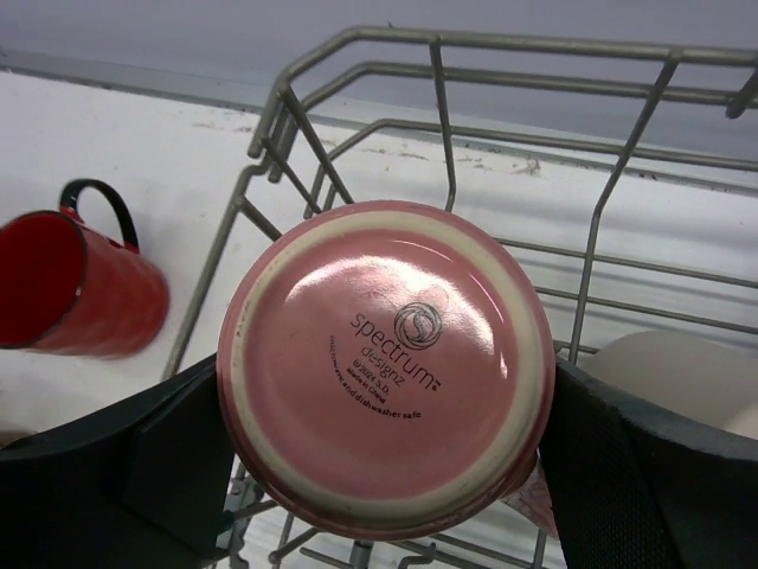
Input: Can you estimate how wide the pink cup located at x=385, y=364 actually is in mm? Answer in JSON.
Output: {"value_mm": 81}
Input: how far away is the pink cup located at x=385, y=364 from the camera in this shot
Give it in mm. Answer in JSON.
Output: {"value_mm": 113}
